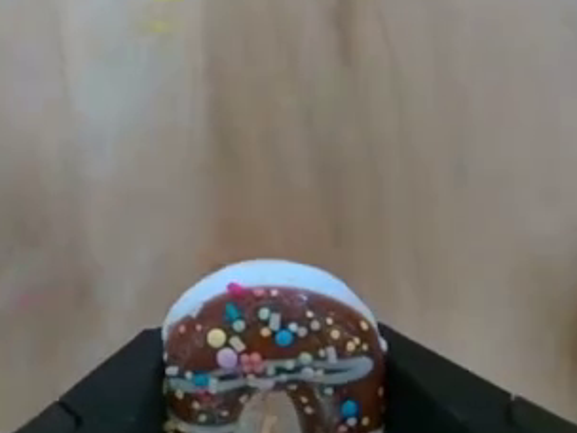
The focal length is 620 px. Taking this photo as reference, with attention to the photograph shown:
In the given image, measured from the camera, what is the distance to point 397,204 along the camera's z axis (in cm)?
11.8

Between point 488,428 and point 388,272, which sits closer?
point 488,428

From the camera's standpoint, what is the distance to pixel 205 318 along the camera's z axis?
0.088m

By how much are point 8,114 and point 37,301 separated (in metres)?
0.035

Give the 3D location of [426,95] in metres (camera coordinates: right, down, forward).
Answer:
(0.024, -0.021, 0.113)

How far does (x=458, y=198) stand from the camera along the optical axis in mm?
120

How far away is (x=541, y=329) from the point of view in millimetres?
130

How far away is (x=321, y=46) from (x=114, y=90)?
36mm

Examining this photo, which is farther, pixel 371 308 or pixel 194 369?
pixel 371 308

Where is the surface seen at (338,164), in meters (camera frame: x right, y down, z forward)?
(0.009, -0.009, 0.114)

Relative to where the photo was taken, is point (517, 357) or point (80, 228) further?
point (517, 357)

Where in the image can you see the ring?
(190, 420)

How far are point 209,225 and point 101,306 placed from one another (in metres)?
0.026

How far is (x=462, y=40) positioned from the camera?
0.112 m

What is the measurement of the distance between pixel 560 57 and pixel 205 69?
0.062 m

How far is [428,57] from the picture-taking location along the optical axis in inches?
4.39

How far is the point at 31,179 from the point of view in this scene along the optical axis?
0.347 feet

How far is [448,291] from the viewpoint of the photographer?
0.125m
